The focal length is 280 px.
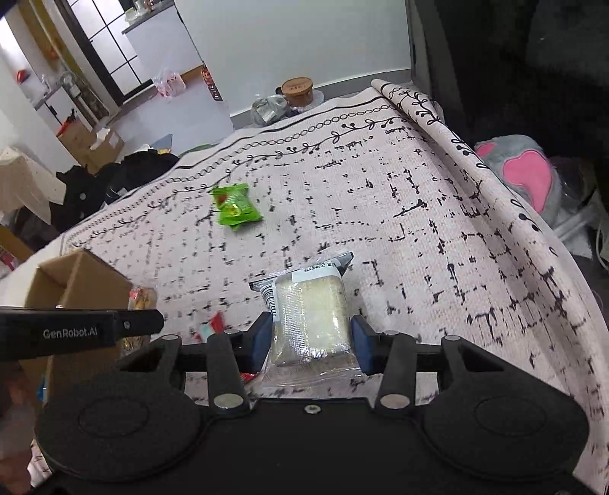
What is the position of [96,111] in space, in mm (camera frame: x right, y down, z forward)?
(-2266, -1447, 2037)

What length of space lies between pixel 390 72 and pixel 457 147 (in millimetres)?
1218

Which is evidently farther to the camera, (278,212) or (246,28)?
(246,28)

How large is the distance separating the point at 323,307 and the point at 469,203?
17.7 cm

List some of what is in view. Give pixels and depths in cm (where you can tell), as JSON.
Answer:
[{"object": "bright green crinkled packet", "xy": [236, 207], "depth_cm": 27.3}, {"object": "barcode label", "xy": [269, 297], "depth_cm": 15.1}, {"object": "small red-and-white wrapper", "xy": [211, 327]}]

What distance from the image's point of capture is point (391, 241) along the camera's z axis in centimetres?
23.0

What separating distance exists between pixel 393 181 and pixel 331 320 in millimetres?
173

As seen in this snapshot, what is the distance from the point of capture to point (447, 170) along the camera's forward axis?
0.250 m

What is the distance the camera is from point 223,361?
0.241 ft

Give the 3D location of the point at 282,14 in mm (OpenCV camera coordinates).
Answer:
(-124, -946, 844)

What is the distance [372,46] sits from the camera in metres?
1.013

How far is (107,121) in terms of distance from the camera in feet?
6.983

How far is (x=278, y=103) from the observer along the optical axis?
106.4 centimetres

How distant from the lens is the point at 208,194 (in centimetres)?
32.8

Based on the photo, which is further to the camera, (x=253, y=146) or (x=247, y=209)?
(x=253, y=146)

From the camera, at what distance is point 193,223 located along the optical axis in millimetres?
307

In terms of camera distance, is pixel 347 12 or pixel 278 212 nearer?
pixel 278 212

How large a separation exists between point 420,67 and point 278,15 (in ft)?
2.185
